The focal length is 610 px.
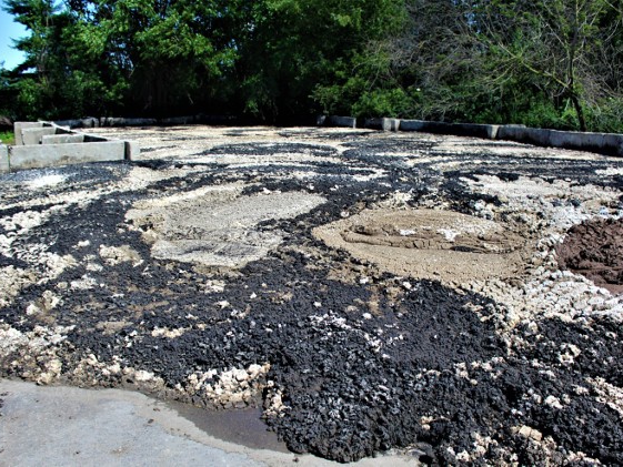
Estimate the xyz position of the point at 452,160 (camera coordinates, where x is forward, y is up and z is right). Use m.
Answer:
(8.75, 1.04, 1.99)

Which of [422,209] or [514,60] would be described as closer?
[422,209]

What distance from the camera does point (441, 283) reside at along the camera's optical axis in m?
3.80

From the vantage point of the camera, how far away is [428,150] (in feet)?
33.3

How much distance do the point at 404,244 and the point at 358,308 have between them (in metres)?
1.21

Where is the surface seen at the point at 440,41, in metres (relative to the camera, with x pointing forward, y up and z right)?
(15.22, 4.73, 3.17)

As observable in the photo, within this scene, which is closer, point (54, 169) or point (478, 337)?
point (478, 337)

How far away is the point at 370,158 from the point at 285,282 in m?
5.33

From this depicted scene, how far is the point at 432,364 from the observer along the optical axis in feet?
9.44

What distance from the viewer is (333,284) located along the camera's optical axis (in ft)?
12.5

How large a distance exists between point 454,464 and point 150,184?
16.9 feet

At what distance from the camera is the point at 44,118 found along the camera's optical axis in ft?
62.6

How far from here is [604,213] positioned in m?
5.30

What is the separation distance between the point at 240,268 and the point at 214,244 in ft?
1.97

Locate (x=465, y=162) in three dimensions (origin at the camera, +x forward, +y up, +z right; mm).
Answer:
(8485, 974, 2114)

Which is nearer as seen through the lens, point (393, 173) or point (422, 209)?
point (422, 209)

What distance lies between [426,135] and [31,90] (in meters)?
13.0

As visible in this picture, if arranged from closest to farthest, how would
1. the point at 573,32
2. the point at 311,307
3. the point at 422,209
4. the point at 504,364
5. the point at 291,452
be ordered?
the point at 291,452, the point at 504,364, the point at 311,307, the point at 422,209, the point at 573,32

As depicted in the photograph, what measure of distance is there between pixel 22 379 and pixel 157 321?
29.1 inches

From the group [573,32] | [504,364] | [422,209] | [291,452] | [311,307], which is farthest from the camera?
[573,32]

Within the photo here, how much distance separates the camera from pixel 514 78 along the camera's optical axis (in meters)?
12.8

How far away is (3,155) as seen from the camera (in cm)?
757

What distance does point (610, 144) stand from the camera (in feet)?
31.9
